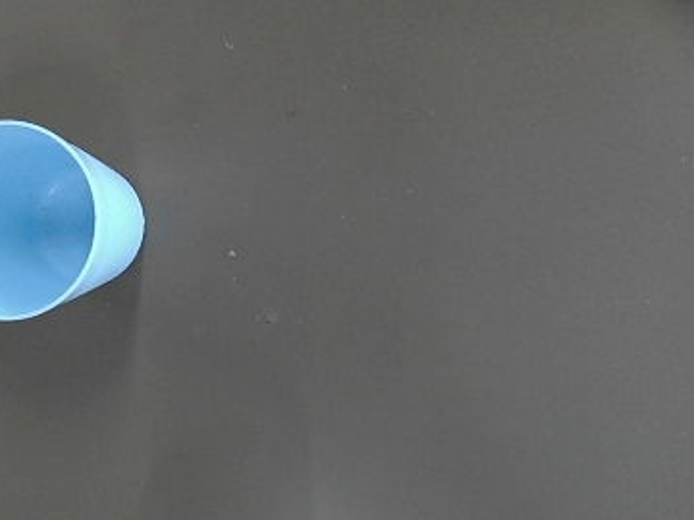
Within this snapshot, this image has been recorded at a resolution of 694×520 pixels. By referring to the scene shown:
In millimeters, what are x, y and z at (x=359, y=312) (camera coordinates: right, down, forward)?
(5, 24, 401)

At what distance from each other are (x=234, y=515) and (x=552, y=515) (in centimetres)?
13.9

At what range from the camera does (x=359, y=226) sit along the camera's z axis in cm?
40.1

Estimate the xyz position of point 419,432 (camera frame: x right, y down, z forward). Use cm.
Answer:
(3.1, 7.6, 39.8)

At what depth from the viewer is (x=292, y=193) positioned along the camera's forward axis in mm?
404

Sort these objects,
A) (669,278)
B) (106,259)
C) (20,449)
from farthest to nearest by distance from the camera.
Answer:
(20,449) → (669,278) → (106,259)

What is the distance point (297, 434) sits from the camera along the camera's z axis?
0.404 m

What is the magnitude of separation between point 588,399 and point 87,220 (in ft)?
0.781

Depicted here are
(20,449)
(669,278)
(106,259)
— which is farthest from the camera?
(20,449)

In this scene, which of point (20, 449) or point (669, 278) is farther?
point (20, 449)

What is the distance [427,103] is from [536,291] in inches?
3.74

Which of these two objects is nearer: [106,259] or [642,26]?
[106,259]

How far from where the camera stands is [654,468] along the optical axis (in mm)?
388

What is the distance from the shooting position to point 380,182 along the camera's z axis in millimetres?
400

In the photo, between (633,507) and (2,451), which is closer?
(633,507)

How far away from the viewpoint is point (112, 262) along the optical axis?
36.8cm

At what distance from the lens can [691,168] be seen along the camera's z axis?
0.386 meters

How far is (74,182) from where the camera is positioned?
0.412m

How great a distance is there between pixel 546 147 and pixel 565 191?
21mm

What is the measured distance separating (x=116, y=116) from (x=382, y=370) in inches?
6.74

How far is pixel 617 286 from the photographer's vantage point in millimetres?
389

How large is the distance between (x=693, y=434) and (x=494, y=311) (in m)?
0.094

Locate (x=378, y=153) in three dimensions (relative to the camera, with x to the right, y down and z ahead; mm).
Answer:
(14, -48, 400)
